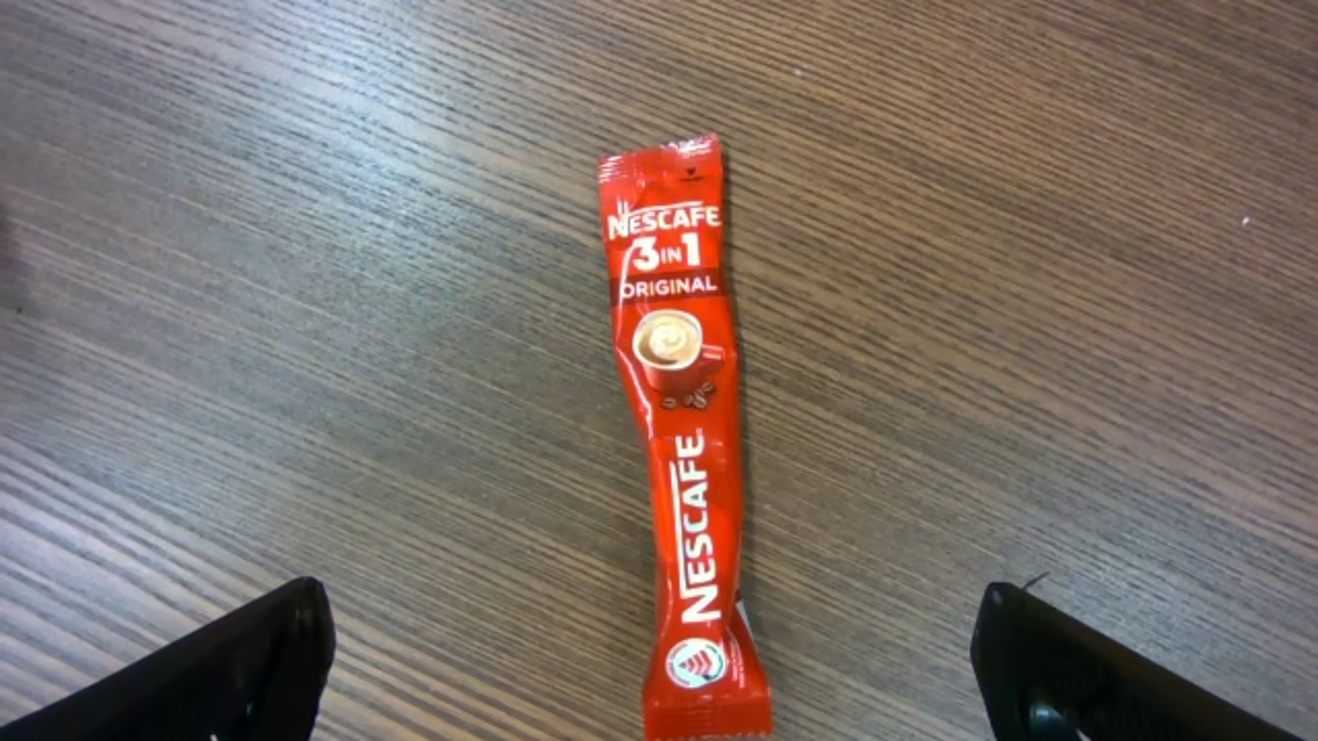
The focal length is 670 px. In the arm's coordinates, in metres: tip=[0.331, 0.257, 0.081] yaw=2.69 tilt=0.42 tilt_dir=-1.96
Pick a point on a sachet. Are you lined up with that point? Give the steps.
Sachet: pixel (674, 445)
Where the gripper would land: (661, 504)
Gap right in the picture ≈ 0.003 m
Gap up in the picture ≈ 0.015 m
Picture right, in the arm's axes = (cos(yaw), sin(yaw)) = (cos(2.69), sin(2.69)) = (-0.900, 0.436)
Picture up, in the arm's axes = (-sin(yaw), cos(yaw)) = (-0.436, -0.900)
Move = gap right × picture right + gap up × picture up = 0.003 × (-0.900, 0.436) + 0.015 × (-0.436, -0.900) = (-0.009, -0.012) m
Target = tip + move = (0.331, 0.257) + (-0.009, -0.012) = (0.322, 0.245) m
Length of the move = √((-0.009)² + (-0.012)²) = 0.015 m
Lined up (within 0.02 m)? 0.015 < 0.02, so yes
